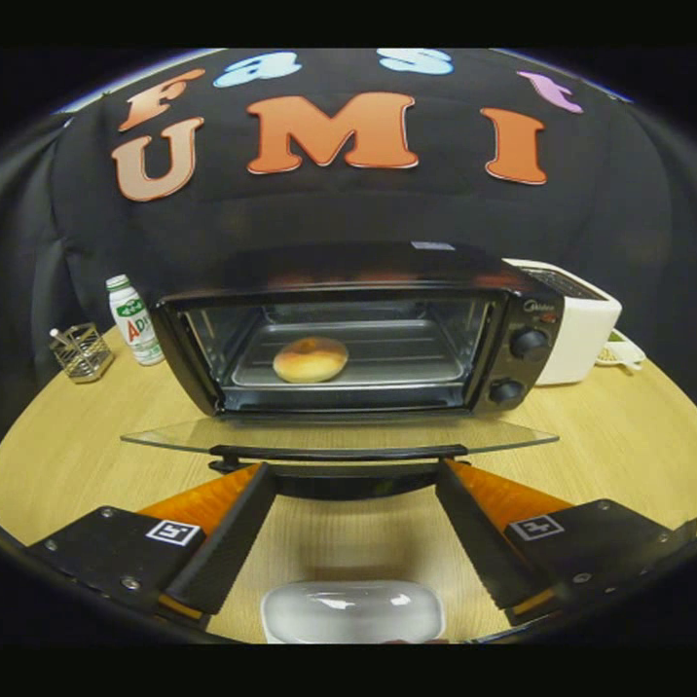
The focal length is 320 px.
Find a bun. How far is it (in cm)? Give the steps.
Position in the image: (311, 358)
Edge pixels: (274, 360), (348, 360)
Size in the image = 348 - 274 = 74 px
Actual size ≈ 7.8 cm
Depth = focal length · actual size / size in the image = 320 · 7.8 / 74 = 33.7 cm
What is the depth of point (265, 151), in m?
0.54
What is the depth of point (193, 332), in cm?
27.3
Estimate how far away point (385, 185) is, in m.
0.60
